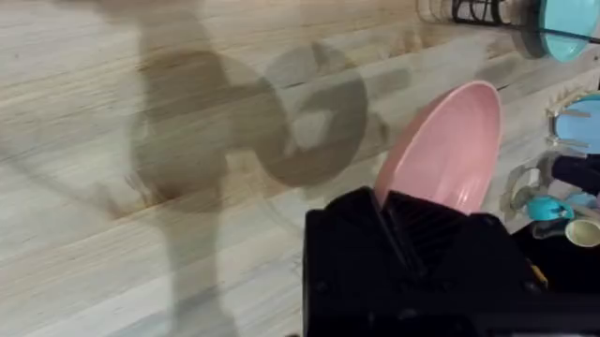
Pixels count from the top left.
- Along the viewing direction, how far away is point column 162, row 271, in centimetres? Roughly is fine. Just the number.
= 42
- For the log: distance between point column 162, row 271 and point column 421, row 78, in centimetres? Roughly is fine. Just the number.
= 46
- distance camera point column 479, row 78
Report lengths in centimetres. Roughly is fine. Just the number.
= 58
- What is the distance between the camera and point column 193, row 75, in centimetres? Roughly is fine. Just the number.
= 37
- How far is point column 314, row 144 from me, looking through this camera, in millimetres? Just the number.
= 471
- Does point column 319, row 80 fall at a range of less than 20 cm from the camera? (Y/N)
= N.
